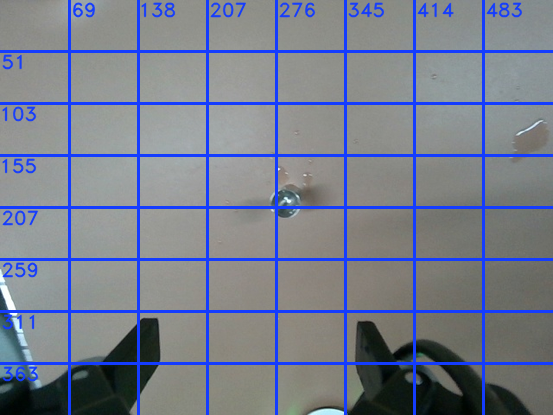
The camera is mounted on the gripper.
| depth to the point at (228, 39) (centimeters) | 61.6 |
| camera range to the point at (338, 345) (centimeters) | 70.1 |
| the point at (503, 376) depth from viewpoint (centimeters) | 67.9 |
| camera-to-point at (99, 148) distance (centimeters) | 67.4 |
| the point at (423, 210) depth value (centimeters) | 63.8 |
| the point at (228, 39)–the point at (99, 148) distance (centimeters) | 33.5 |
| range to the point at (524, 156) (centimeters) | 60.5 |
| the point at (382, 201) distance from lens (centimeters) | 64.2 |
